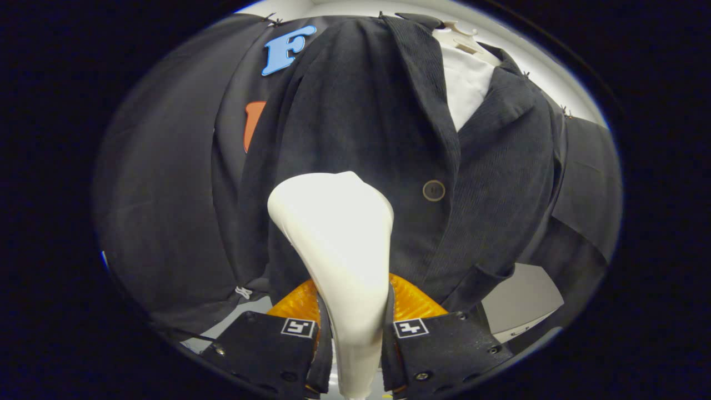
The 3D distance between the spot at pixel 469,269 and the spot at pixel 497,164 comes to thirteen centimetres.
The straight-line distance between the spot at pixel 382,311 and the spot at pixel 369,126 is sixteen centimetres.
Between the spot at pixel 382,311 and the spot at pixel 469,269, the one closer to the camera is the spot at pixel 382,311.
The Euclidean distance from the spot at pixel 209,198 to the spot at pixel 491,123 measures ninety-three centimetres.
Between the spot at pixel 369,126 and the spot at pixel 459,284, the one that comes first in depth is the spot at pixel 369,126.
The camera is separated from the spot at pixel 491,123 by eleven centimetres.
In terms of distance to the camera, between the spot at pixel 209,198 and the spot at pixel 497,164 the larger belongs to the spot at pixel 209,198.
